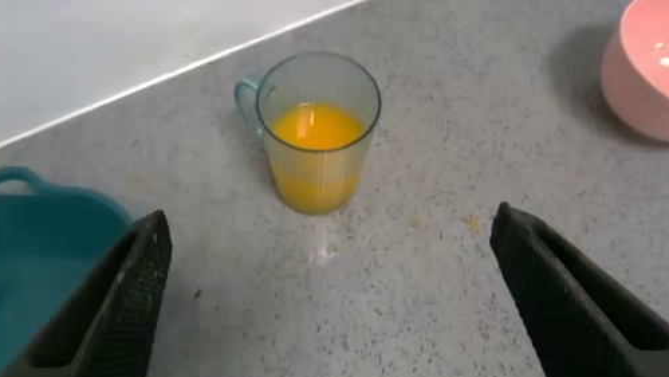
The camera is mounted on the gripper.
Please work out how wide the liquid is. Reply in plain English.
Best guess: 6.2 centimetres.
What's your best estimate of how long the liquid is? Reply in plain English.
Approximately 8.7 centimetres.
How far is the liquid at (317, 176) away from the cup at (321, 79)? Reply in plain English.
It comes to 7.4 centimetres.
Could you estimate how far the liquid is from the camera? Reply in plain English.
It's about 30.1 centimetres away.
